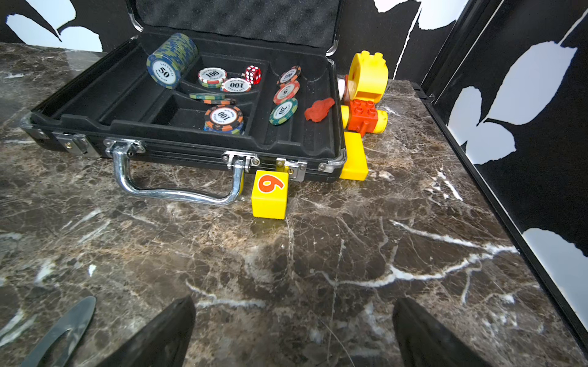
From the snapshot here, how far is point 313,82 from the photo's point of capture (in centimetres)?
28.5

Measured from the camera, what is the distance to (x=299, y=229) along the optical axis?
180 mm

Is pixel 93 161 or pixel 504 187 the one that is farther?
pixel 504 187

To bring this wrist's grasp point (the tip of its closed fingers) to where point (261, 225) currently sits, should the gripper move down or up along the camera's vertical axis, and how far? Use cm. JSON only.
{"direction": "up", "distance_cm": 2.1}

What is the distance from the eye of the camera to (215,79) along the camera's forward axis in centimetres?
27.0

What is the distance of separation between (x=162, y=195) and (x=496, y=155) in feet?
1.410

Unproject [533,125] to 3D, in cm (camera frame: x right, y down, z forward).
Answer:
(30.6, -7.5, 25.9)

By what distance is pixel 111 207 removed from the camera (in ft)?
0.566

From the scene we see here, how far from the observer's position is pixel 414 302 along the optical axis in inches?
3.41

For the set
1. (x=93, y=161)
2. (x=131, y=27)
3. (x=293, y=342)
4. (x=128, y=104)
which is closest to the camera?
(x=293, y=342)

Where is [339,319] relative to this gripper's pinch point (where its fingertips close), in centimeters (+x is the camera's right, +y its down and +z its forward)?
(3.3, 3.5, 5.0)

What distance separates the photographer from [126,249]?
15.6 centimetres

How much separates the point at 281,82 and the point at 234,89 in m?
0.063

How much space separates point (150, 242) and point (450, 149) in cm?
34.5

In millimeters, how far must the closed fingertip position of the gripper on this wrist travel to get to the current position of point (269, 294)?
61

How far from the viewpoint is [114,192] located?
18.0 cm

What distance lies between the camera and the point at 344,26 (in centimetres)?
33.0

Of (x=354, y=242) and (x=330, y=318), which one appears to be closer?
(x=330, y=318)

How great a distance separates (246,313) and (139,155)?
156mm

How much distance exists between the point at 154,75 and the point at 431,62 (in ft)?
1.470

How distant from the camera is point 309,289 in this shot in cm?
15.4

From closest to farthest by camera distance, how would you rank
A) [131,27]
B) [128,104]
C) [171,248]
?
[171,248]
[128,104]
[131,27]

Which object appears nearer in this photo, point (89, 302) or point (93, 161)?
point (89, 302)

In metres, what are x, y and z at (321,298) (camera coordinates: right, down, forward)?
(0.022, 0.075, 0.151)

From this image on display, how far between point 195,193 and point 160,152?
0.152 feet

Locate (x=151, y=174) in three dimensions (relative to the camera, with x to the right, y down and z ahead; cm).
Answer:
(-13.2, -1.3, 19.4)

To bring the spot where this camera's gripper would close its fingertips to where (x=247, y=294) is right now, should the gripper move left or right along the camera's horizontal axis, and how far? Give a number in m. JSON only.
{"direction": "left", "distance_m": 0.032}
